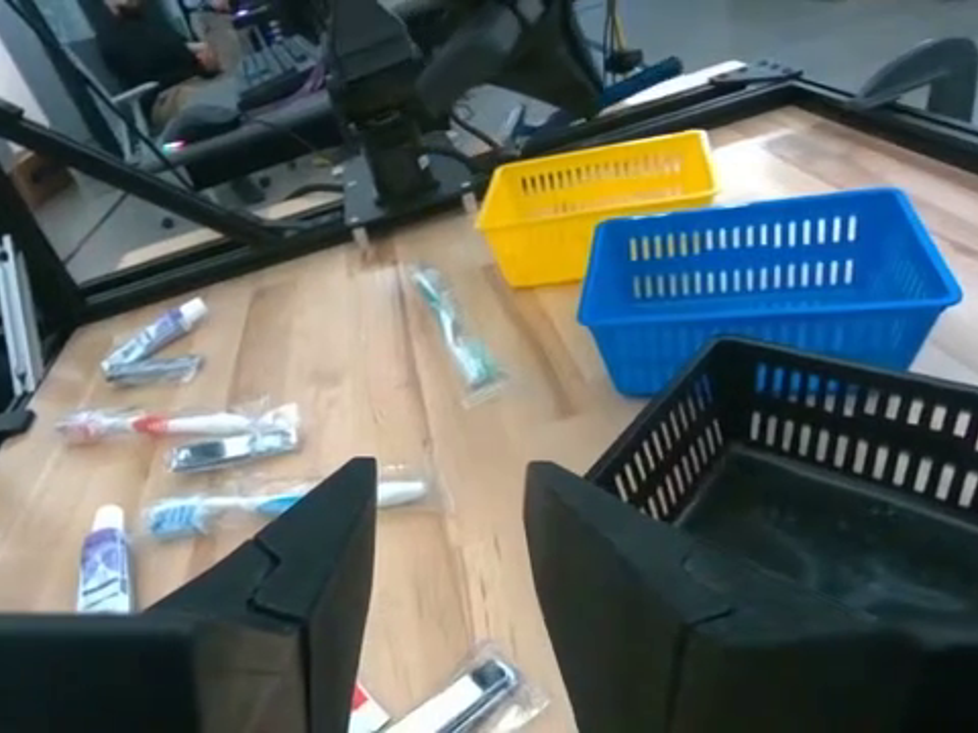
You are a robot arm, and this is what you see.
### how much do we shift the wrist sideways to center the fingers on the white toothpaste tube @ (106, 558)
Left: 164 mm

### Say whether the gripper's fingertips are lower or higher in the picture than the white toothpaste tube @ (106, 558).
Higher

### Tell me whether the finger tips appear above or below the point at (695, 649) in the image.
Above

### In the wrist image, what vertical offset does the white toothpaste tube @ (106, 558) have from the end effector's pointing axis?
Down: 157 mm

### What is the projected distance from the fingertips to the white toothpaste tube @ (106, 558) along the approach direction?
About 192 mm

